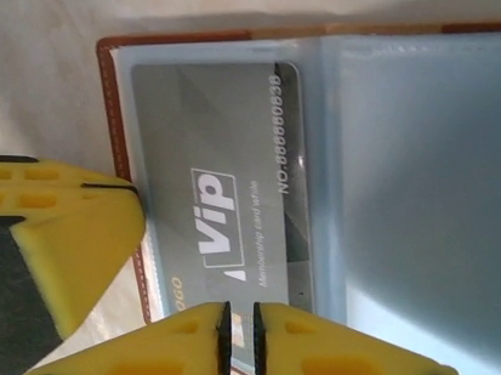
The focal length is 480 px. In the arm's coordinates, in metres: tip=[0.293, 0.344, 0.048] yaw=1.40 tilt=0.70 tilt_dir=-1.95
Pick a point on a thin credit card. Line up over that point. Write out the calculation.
Thin credit card: pixel (222, 134)
Going straight down, the gripper lands at: (306, 273)
Error right in the picture ≈ -0.025 m
Error up in the picture ≈ 0.028 m
Picture right, in the arm's axes = (cos(yaw), sin(yaw)) = (cos(1.40), sin(1.40)) = (0.170, 0.985)
Picture up, in the arm's axes = (-sin(yaw), cos(yaw)) = (-0.985, 0.170)
Move = error right × picture right + error up × picture up = -0.025 × (0.170, 0.985) + 0.028 × (-0.985, 0.170) = (-0.032, -0.020) m
Target = tip + move = (0.293, 0.344) + (-0.032, -0.020) = (0.261, 0.324) m
Distance to move = √((-0.032)² + (-0.020)²) = 0.038 m
Lined up before the move (within 0.02 m)? 0.038 ≥ 0.02, so no
